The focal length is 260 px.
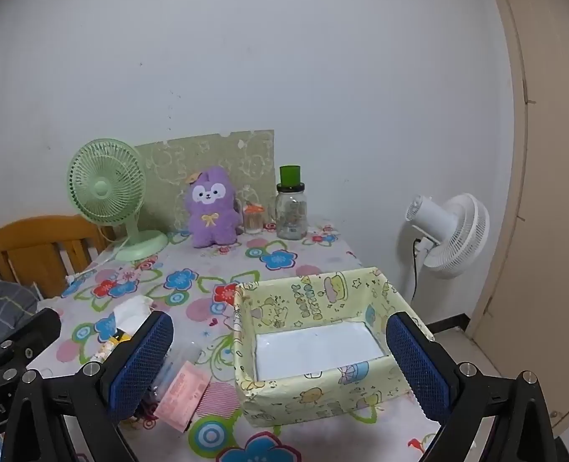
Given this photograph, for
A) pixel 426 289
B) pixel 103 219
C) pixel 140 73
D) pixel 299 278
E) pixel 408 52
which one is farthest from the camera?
pixel 426 289

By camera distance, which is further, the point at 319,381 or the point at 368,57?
the point at 368,57

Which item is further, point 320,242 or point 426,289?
point 426,289

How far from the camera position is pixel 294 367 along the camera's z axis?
0.293 m

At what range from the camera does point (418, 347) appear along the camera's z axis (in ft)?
0.257

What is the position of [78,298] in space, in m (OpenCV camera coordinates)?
(-0.457, 0.146, 0.420)

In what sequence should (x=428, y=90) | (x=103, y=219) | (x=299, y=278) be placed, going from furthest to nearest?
(x=428, y=90) > (x=103, y=219) > (x=299, y=278)

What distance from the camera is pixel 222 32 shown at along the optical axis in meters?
0.561

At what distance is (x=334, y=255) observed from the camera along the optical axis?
0.582 metres

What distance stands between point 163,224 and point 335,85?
26.87 inches

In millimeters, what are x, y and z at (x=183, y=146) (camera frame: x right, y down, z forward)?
(-293, -248, 680)

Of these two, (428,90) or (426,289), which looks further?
(426,289)

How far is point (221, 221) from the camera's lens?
640 mm

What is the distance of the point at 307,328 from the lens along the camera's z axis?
1.164 ft

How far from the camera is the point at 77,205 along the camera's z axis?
18.88 inches

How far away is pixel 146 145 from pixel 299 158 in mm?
464

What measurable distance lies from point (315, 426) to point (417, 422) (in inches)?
4.67

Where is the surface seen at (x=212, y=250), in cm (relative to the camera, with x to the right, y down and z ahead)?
(-18.1, 4.8, 63.1)

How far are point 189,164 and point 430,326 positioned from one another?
133.6cm

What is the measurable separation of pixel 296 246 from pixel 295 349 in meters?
0.337

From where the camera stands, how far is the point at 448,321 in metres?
1.151

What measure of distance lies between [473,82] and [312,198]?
2.690 ft

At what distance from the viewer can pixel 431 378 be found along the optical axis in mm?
65
